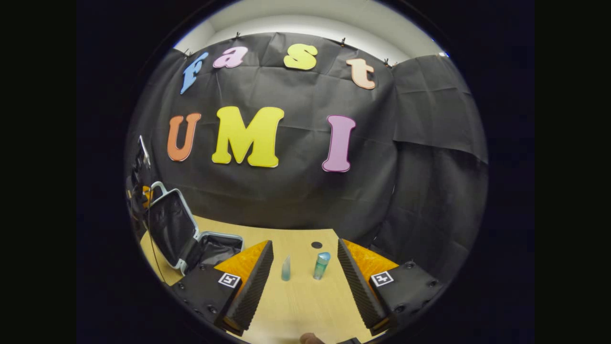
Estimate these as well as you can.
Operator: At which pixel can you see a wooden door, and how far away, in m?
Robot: I'd need a view that shows the wooden door, and this one doesn't.
